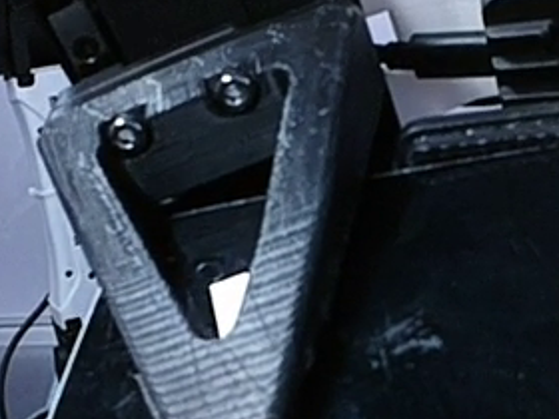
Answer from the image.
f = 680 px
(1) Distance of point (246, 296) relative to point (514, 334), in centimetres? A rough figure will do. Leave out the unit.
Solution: 4
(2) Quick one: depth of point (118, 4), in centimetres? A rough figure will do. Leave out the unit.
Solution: 13
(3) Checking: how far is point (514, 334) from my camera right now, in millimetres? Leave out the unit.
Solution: 78
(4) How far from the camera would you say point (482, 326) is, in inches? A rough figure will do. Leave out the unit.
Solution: 3
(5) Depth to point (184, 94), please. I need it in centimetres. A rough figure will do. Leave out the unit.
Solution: 12
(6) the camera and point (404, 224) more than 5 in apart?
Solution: No.
